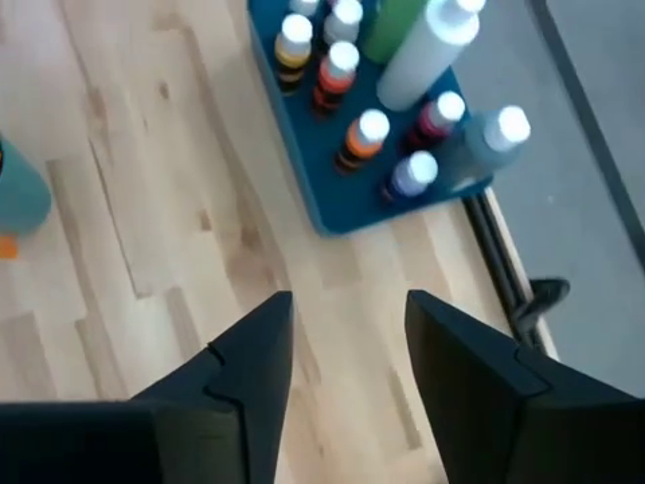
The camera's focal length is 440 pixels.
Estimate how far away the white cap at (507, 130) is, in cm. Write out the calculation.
Actual span ≈ 2.8 cm
Opposite edges: (497, 114), (516, 145)
Span in pixels = sqrt((516 - 497)^2 + (145 - 114)^2) = 36 px
Depth = focal length * actual span / span in pixels = 440 * 2.8 / 36 = 34.2 cm
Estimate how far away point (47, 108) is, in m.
0.43
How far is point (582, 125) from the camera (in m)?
1.59
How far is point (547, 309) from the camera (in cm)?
45.5
